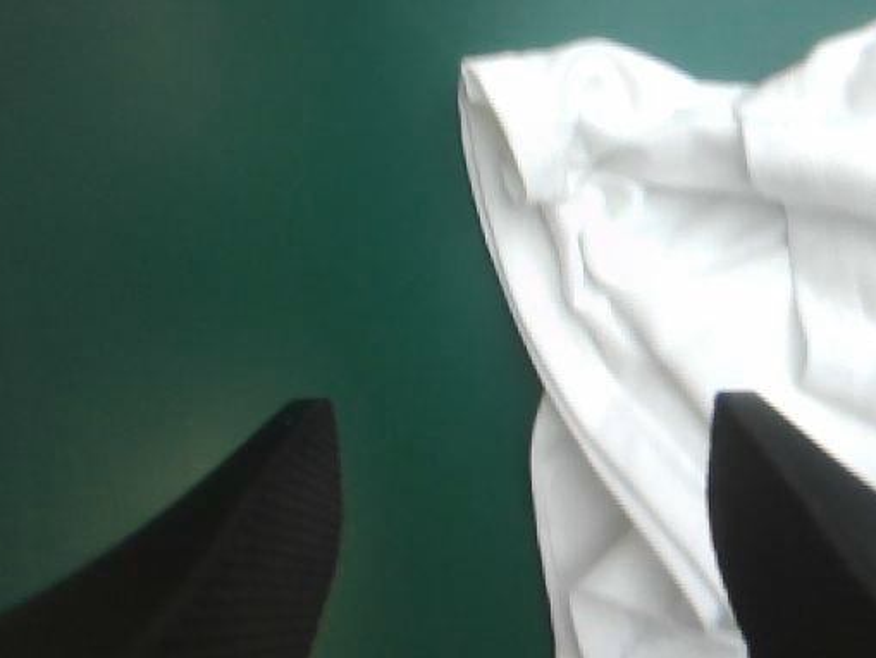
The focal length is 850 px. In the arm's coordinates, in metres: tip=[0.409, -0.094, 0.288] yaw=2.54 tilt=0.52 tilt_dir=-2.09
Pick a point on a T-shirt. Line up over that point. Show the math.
T-shirt: at (799, 257)
Where the gripper would land: (547, 397)
Offset right in the image ≈ 0.096 m
Offset up in the image ≈ 0.050 m
Image right, in the arm's axes = (cos(yaw), sin(yaw)) = (cos(2.54), sin(2.54)) = (-0.824, 0.566)
Image up, in the arm's axes = (-sin(yaw), cos(yaw)) = (-0.566, -0.824)
Move = offset right * image right + offset up * image up = 0.096 * (-0.824, 0.566) + 0.050 * (-0.566, -0.824) = (-0.107, 0.013) m
Target = tip + move = (0.409, -0.094) + (-0.107, 0.013) = (0.302, -0.081) m
Distance to move = sqrt((-0.107)^2 + 0.013^2) = 0.108 m
Lined up before moving (within 0.02 m)? 0.108 >= 0.02, so no
